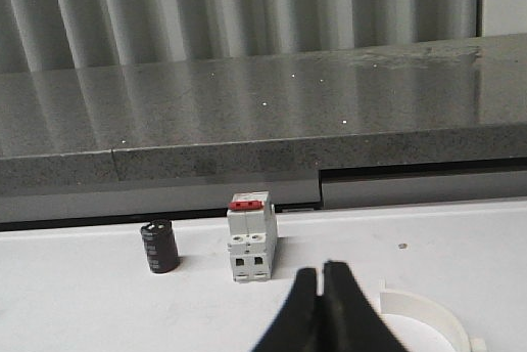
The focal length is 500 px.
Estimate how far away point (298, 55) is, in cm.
108.8
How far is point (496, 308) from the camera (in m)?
0.417
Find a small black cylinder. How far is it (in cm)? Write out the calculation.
Position in the image: (156, 233)
Endpoints: (154, 220), (165, 272)
Size in the image = sqrt((165 - 154)^2 + (272 - 220)^2) = 53 px
True size: about 5.3 cm
Distance = focal length * true size / size in the image = 500 * 5.3 / 53 = 50.0 cm
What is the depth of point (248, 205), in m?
0.472
